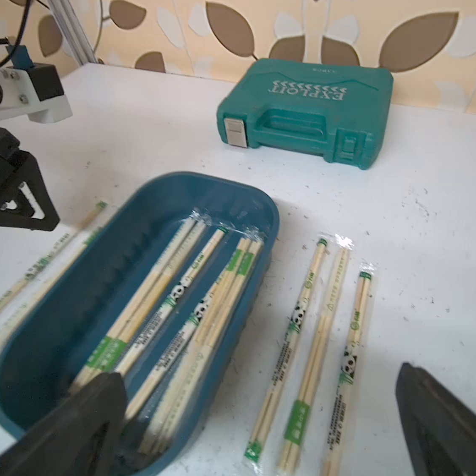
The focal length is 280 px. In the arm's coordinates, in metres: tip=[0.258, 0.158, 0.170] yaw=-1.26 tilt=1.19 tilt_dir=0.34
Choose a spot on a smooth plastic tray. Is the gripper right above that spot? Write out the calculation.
Smooth plastic tray: pixel (42, 359)
Going straight down, the gripper lands at: (272, 453)
Error right in the picture ≈ -0.196 m
Error up in the picture ≈ 0.058 m
Picture right, in the arm's axes = (cos(yaw), sin(yaw)) = (cos(-1.26), sin(-1.26)) = (0.306, -0.952)
Picture up, in the arm's axes = (-sin(yaw), cos(yaw)) = (0.952, 0.306)
Move = error right × picture right + error up × picture up = -0.196 × (0.306, -0.952) + 0.058 × (0.952, 0.306) = (-0.005, 0.204) m
New position = tip + move = (0.258, 0.158) + (-0.005, 0.204) = (0.253, 0.362) m
Length of the move = √((-0.005)² + 0.204²) = 0.204 m
Lined up (within 0.02 m)? 0.204 ≥ 0.02, so no
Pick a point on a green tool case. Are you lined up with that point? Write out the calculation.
Green tool case: pixel (312, 109)
Going straight down, the gripper lands at: (272, 453)
Error right in the picture ≈ 0.074 m
Error up in the picture ≈ 0.371 m
Picture right, in the arm's axes = (cos(yaw), sin(yaw)) = (cos(-1.26), sin(-1.26)) = (0.306, -0.952)
Picture up, in the arm's axes = (-sin(yaw), cos(yaw)) = (0.952, 0.306)
Move = error right × picture right + error up × picture up = 0.074 × (0.306, -0.952) + 0.371 × (0.952, 0.306) = (0.376, 0.043) m
New position = tip + move = (0.258, 0.158) + (0.376, 0.043) = (0.634, 0.201) m
Length of the move = √(0.376² + 0.043²) = 0.378 m
Lined up (within 0.02 m)? 0.378 ≥ 0.02, so no
